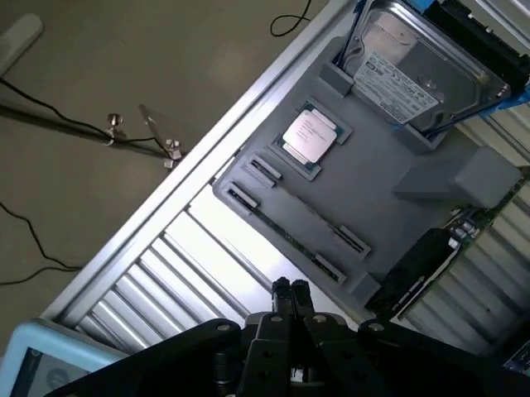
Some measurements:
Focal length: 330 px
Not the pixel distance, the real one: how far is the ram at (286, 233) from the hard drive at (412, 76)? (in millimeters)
178 mm
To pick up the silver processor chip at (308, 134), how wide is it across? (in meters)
0.042 m
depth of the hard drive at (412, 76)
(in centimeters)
22.2 cm
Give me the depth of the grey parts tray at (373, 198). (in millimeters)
323 mm
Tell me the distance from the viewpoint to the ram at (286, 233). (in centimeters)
32.8 cm
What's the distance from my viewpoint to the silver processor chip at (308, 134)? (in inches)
12.4 in
